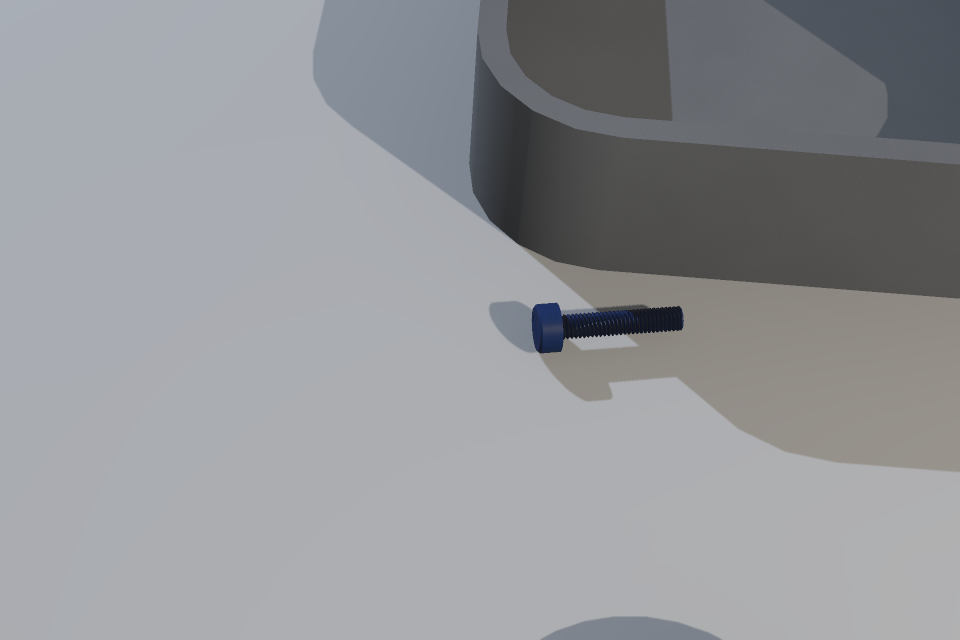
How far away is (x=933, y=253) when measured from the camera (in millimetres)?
287

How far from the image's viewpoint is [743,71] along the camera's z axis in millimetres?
345

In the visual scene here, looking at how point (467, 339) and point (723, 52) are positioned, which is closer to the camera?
point (467, 339)

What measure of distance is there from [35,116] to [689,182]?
0.571 ft

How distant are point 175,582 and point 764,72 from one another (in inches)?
8.44

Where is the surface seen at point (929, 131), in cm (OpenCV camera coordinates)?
(12.3, -5.2, 33.3)

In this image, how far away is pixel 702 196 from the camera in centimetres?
27.7

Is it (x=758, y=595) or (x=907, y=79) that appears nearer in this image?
(x=758, y=595)

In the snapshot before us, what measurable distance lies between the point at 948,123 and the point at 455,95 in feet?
0.45

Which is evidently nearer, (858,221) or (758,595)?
(758,595)

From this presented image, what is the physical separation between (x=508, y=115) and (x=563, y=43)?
8.1 cm

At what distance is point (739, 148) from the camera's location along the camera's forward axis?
265 millimetres

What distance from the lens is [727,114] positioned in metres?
0.33

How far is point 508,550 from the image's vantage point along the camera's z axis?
249 millimetres

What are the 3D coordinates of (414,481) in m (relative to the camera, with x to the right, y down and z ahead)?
(-0.014, 0.034, 0.258)

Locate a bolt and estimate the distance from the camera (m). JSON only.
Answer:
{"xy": [598, 324], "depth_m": 0.278}

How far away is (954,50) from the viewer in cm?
35.6

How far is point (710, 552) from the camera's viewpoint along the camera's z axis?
0.823 ft
